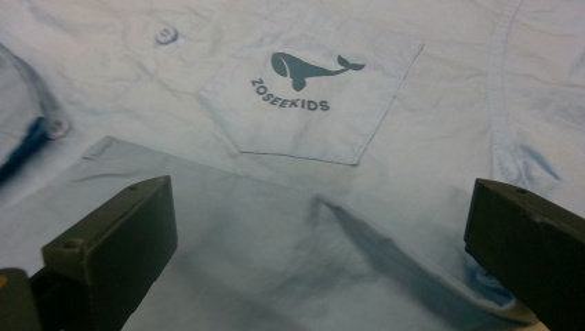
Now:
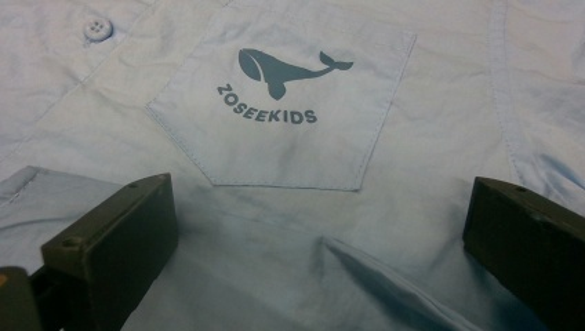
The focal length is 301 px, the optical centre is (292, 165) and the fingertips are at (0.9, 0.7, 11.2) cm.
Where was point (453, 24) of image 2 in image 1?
[458, 35]
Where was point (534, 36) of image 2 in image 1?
[535, 47]
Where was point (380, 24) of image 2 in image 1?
[392, 35]
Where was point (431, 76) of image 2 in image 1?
[432, 77]
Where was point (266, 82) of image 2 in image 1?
[291, 77]
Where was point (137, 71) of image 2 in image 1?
[191, 66]
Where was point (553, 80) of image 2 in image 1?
[546, 83]
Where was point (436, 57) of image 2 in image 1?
[439, 61]
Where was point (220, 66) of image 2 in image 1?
[255, 65]
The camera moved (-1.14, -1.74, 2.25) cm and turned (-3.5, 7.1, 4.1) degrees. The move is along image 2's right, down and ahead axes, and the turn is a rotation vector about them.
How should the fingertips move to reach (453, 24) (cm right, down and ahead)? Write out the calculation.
Match in image 1: (458, 35)
Lens distortion: small
Without the rotation = (458, 35) rotated by (3.5, -7.1, -4.1) degrees = (406, 11)
Shift in x = 406 - 453 = -47 px
Pixels from centre = 406 - 292 = 114 px
Depth = (focal length * move right - pixels from centre * move ahead) / shift = (301 * (-1.14) - 114 * 2.25) / (-47) = (-343.14 - 256.5) / (-47) = -599.64 / (-47) = 12.8 cm
Right of the camera = (x - centre x) * depth / focal length = (453 - 292) * 12.8 / 301 = 6.8 cm
Down from the camera = (y - centre y) * depth / focal length = (24 - 165) * 12.8 / 301 = -6.0 cm
From the fingertips = (right, down, depth) - fingertips = (6.8, -6.0, 12.8) - (0.9, 0.7, 11.2) = (5.9, -6.7, 1.6) cm
Is that point where the fingertips would close? no
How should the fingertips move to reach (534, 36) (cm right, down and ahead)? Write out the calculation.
Match in image 1: (535, 47)
Lens distortion: small
Without the rotation = (535, 47) rotated by (3.5, -7.1, -4.1) degrees = (475, 21)
Shift in x = 475 - 534 = -59 px
Pixels from centre = 475 - 292 = 183 px
Depth = (focal length * move right - pixels from centre * move ahead) / shift = (301 * (-1.14) - 183 * 2.25) / (-59) = (-343.14 - 411.75) / (-59) = -754.89 / (-59) = 12.8 cm
Right of the camera = (x - centre x) * depth / focal length = (534 - 292) * 12.8 / 301 = 10.3 cm
Down from the camera = (y - centre y) * depth / focal length = (36 - 165) * 12.8 / 301 = -5.5 cm
From the fingertips = (right, down, depth) - fingertips = (10.3, -5.5, 12.8) - (0.9, 0.7, 11.2) = (9.4, -6.2, 1.6) cm
Is that point where the fingertips would close? no
